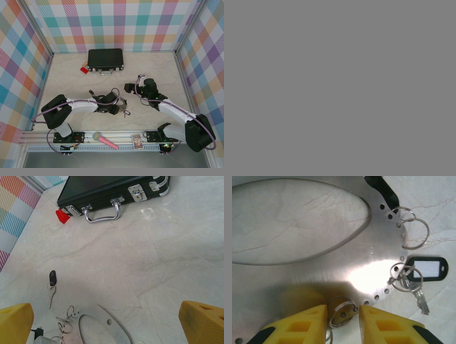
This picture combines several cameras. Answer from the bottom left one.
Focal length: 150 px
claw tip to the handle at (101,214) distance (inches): 13
